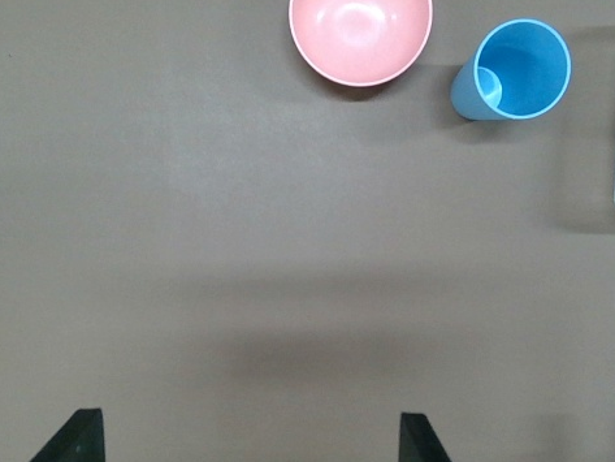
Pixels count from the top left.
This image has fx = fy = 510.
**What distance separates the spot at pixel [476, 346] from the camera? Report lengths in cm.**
56.3 cm

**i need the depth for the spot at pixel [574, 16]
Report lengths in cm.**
54.1 cm

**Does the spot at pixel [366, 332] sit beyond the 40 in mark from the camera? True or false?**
false

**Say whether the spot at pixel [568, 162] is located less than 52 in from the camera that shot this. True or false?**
true

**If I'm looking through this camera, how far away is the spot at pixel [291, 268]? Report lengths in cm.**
54.8 cm

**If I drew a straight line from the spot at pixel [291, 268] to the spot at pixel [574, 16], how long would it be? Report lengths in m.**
0.401 m

